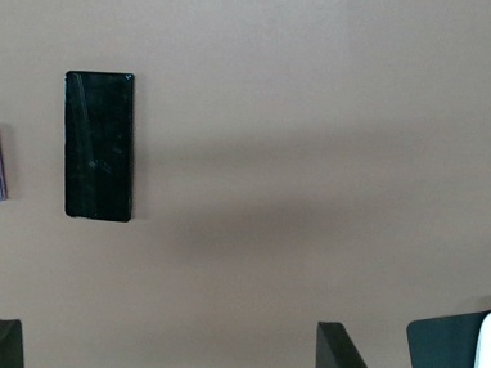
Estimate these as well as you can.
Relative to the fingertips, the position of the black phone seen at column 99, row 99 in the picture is higher.
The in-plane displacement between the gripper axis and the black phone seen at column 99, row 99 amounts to 0.096 metres to the left and 0.077 metres up.
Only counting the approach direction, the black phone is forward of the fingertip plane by 0.359 metres.
